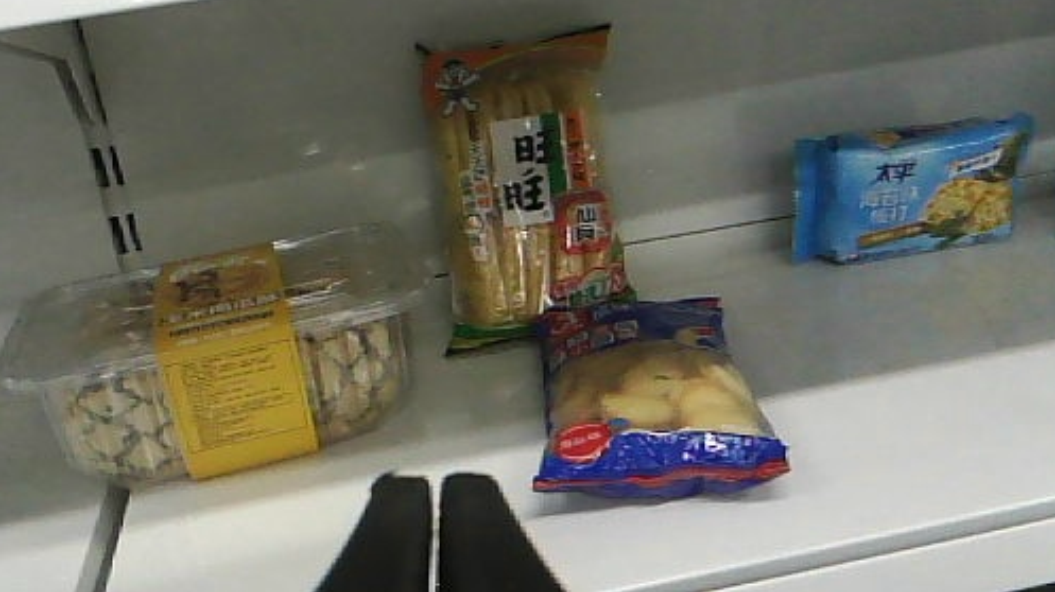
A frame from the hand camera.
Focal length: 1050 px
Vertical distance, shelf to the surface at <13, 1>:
27.5cm
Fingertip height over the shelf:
21.9cm
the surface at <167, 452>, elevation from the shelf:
2.4cm
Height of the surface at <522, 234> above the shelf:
6.8cm
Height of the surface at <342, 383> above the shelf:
4.2cm
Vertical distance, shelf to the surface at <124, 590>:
0.0cm
